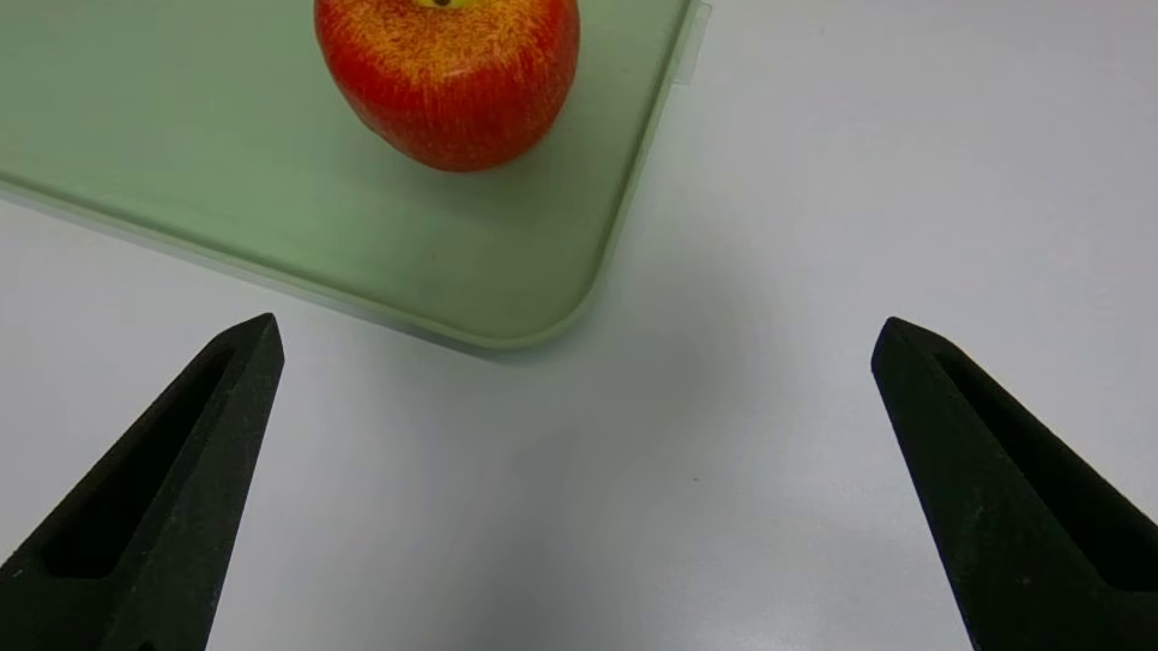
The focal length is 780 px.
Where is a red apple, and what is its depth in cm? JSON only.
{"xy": [450, 50], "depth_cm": 21.0}
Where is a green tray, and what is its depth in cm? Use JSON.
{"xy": [94, 121], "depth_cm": 31.0}
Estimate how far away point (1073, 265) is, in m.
0.238
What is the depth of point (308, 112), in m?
0.292
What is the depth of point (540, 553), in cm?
25.7
